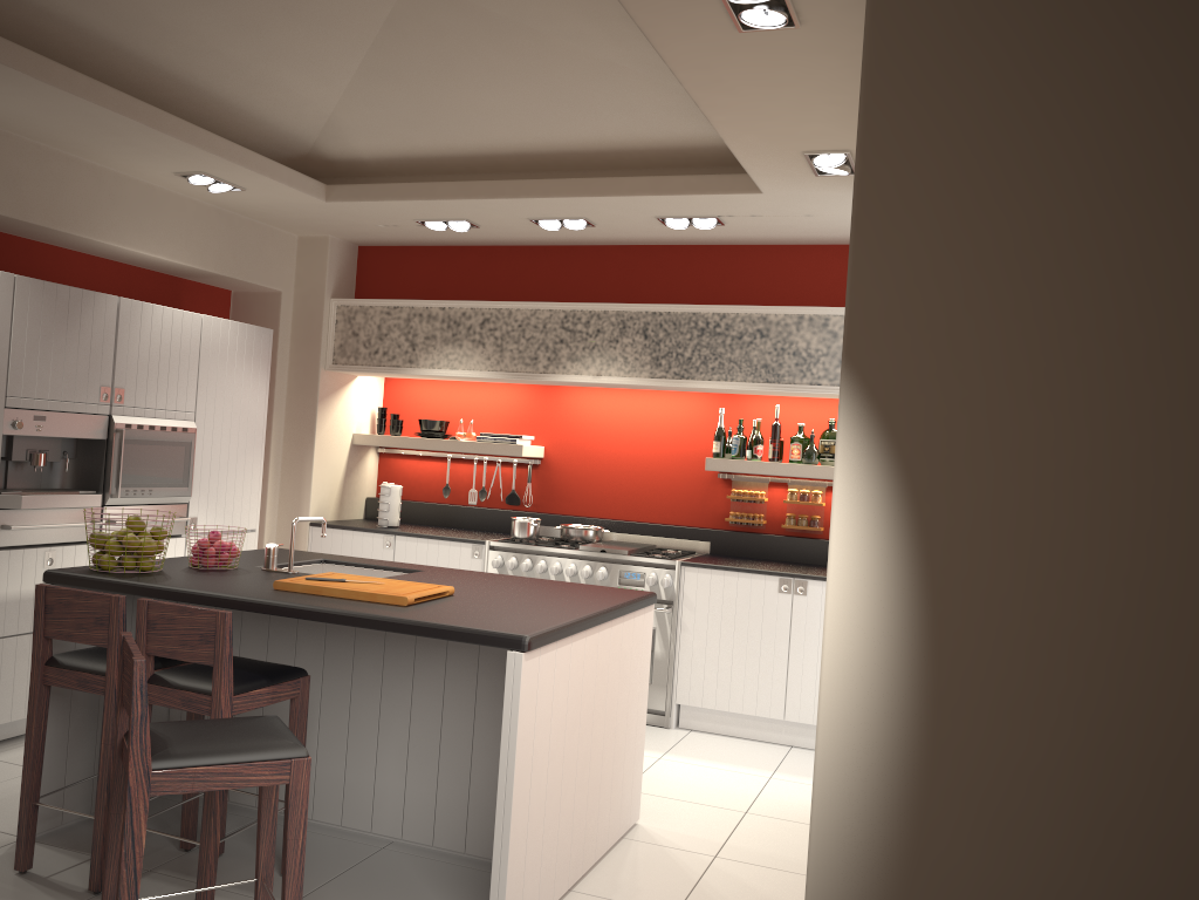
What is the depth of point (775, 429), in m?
6.66
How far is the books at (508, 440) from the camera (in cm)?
737.2
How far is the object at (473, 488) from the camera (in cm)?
766.2
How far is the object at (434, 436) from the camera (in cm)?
762.6
